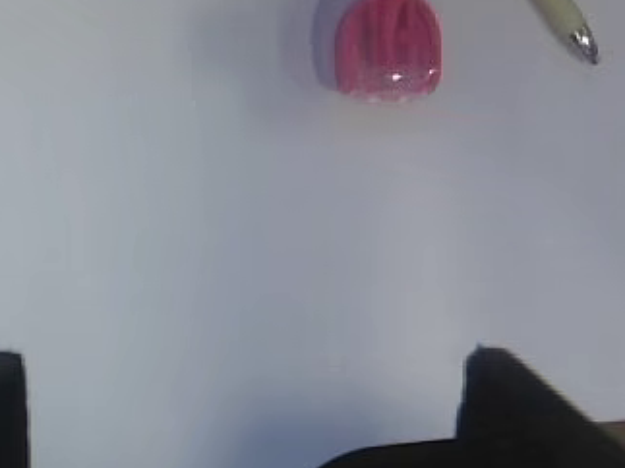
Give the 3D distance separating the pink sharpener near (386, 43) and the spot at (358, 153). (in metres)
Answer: 0.043 meters
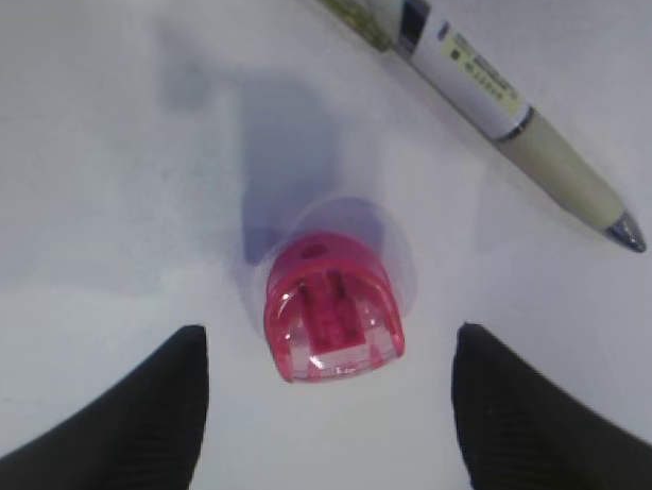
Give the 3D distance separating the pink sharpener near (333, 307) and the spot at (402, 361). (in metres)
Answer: 0.042 meters
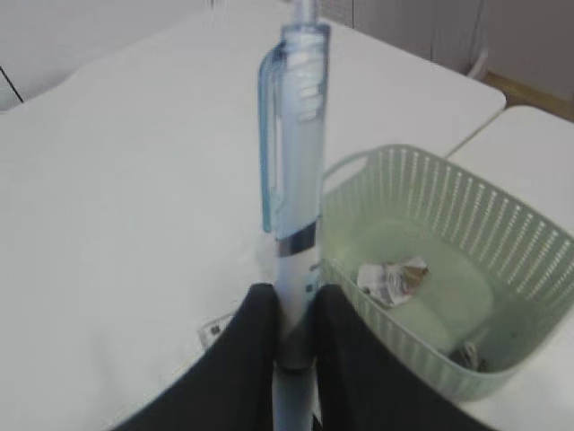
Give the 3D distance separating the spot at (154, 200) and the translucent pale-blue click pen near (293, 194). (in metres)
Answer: 0.475 meters
